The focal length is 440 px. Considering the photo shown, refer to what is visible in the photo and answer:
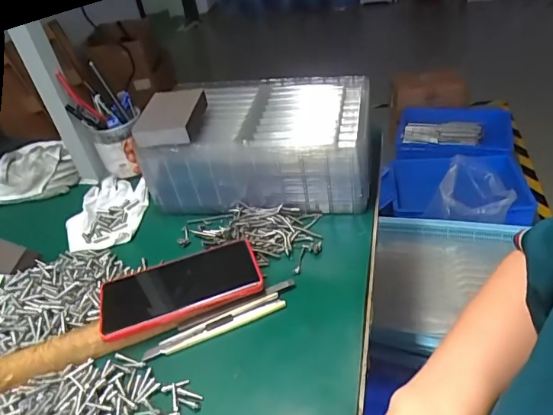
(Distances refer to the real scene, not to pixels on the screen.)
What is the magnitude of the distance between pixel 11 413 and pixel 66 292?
0.408 ft

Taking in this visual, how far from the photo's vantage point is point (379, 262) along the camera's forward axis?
2.716 feet

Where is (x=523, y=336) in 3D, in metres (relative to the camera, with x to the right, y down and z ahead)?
(0.166, 0.086, 0.299)

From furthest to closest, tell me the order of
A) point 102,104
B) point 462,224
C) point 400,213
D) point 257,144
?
point 400,213
point 462,224
point 102,104
point 257,144

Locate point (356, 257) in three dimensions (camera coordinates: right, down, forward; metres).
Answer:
(0.090, 0.056, 0.502)

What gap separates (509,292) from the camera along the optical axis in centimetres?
33.2

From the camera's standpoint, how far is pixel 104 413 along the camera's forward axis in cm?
37.8

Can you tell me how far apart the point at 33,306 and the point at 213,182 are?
0.760 feet

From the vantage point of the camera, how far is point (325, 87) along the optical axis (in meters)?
0.588

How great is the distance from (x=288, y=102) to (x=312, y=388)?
345mm

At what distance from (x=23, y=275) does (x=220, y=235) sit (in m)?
0.221

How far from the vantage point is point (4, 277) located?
1.604 ft

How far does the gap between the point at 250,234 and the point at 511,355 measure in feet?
0.994

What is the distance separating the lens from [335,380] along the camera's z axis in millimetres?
377

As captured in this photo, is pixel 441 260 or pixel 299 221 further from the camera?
pixel 441 260

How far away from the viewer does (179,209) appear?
0.573 m

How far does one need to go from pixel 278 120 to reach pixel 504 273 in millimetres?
296

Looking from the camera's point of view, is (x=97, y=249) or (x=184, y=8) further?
(x=184, y=8)

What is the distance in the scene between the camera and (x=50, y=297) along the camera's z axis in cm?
46.2

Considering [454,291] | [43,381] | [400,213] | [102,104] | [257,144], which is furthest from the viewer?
[400,213]

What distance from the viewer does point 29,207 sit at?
627mm

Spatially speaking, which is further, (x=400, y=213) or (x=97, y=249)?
(x=400, y=213)

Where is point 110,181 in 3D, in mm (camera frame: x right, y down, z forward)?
(-231, -36, 617)
